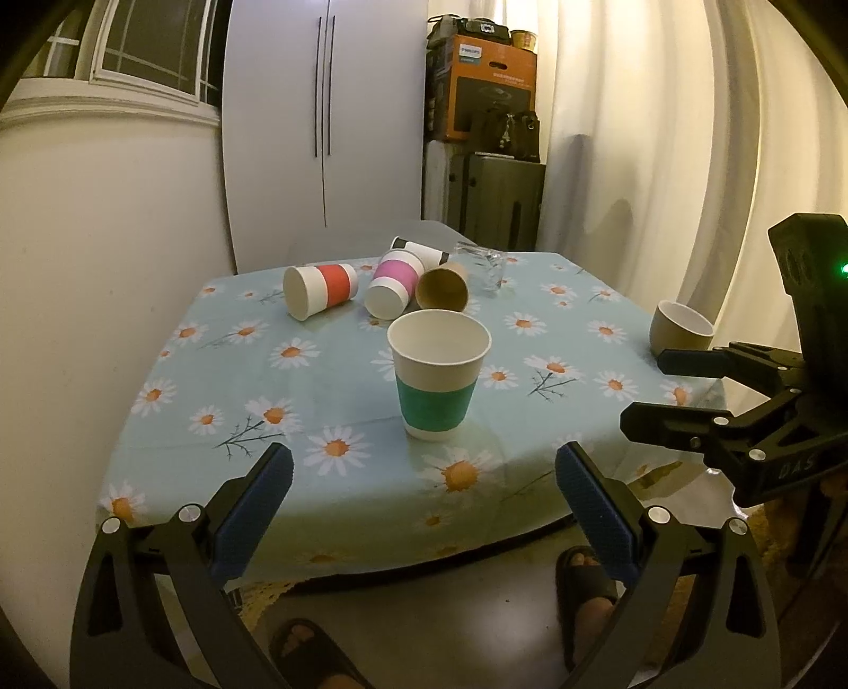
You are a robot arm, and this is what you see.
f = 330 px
If the teal-banded cup seen at <440, 347> is towed to the right on screen, is it being pulled toward the plain brown cup seen at <678, 326>? Yes
After turning the image 90 degrees clockwise, is the teal-banded cup seen at <440, 347> below or above the plain brown cup seen at <678, 326>? Above
